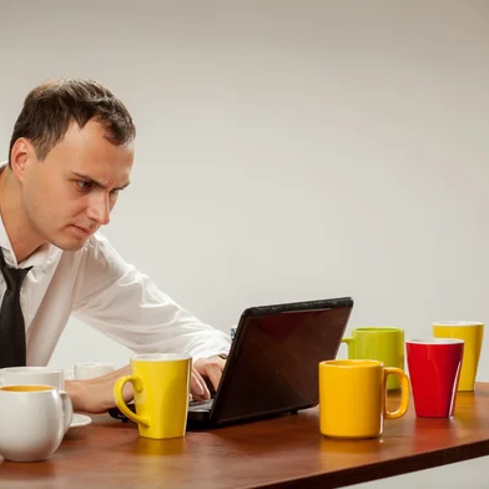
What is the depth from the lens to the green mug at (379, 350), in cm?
192.4
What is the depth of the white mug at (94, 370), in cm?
190.6
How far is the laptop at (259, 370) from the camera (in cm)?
165.7
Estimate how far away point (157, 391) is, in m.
1.52
